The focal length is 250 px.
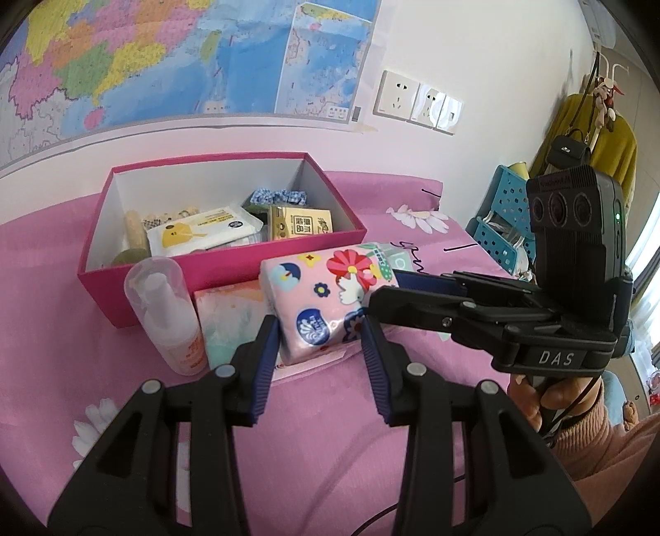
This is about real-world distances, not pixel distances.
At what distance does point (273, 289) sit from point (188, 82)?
0.315 meters

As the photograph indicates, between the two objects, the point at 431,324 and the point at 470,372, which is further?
the point at 470,372

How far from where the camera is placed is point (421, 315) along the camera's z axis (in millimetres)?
109

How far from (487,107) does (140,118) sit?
750 millimetres

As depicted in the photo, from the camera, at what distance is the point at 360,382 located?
0.760 feet

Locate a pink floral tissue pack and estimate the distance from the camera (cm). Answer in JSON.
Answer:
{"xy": [330, 297], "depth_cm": 12.6}

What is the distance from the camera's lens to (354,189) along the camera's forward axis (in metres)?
0.467

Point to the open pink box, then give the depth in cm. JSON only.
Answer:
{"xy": [215, 271], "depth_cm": 20.7}

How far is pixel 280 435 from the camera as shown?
7.03 inches

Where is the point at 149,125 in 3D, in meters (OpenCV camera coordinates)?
(-0.236, -0.185, 0.258)

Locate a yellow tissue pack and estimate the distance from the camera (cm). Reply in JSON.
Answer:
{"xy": [300, 222], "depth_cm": 28.2}

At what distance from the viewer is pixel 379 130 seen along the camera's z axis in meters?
0.426

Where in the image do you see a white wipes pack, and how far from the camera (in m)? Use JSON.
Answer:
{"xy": [198, 235], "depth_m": 0.249}

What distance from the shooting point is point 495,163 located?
0.645 metres

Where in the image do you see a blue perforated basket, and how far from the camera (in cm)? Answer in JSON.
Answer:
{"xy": [506, 214], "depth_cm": 69.9}

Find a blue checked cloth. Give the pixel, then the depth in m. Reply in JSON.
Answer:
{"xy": [276, 196], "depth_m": 0.332}

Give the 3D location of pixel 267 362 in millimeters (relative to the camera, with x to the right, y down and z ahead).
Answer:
(-21, 41, 92)

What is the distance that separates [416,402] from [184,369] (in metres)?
0.197

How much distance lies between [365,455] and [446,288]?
165 mm

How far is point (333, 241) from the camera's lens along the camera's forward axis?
249 mm

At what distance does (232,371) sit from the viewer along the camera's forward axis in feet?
0.256

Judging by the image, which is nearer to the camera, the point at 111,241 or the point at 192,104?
the point at 111,241

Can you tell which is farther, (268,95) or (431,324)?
(268,95)
